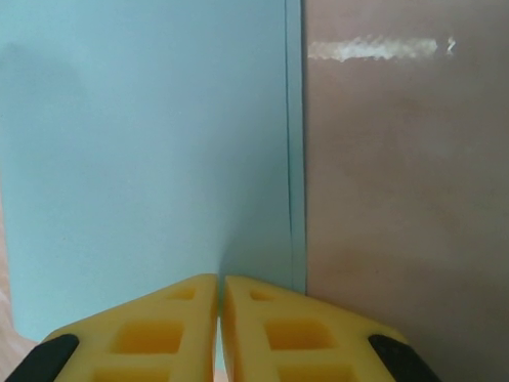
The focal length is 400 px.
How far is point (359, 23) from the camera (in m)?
0.063
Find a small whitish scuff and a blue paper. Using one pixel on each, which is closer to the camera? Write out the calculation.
Small whitish scuff: at (363, 48), depth ≈ 6.4 cm
Blue paper: at (142, 10), depth ≈ 8.8 cm
Compare the depths: 6.4 < 8.8
Closer: small whitish scuff
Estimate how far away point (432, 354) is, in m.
0.067
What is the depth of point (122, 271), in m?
0.112
